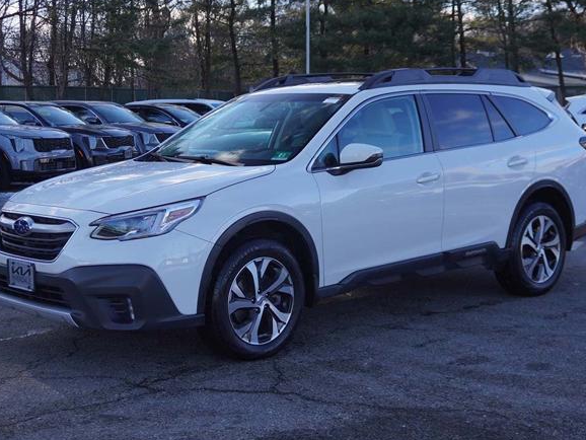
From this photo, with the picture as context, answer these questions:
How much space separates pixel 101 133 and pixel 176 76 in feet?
85.8

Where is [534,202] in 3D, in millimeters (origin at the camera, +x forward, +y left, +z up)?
(7064, -1960, 144)

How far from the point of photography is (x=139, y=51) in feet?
116

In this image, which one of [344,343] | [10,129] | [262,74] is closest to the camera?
[344,343]

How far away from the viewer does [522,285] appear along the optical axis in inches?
273

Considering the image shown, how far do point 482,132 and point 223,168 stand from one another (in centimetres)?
229

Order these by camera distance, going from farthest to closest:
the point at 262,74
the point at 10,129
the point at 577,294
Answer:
the point at 262,74 → the point at 10,129 → the point at 577,294

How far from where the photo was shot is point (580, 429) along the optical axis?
13.8 ft

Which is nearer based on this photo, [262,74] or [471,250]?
[471,250]

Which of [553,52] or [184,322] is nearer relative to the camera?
[184,322]

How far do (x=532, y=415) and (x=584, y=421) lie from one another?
25cm

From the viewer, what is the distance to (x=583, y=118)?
1801 cm

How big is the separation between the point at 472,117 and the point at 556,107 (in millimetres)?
1139

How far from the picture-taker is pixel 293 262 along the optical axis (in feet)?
17.3

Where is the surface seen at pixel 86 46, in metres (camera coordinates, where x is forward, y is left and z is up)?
(35.54, 8.42, 7.09)

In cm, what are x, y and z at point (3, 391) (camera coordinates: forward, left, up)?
(466, 155, -92)

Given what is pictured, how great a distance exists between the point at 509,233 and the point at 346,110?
1.84 meters

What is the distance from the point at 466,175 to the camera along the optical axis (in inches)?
250

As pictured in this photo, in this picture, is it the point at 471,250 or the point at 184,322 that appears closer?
the point at 184,322

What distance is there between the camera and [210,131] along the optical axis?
20.8 feet

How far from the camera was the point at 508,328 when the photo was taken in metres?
6.07

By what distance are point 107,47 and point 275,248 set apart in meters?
31.5

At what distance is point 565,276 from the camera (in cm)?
797
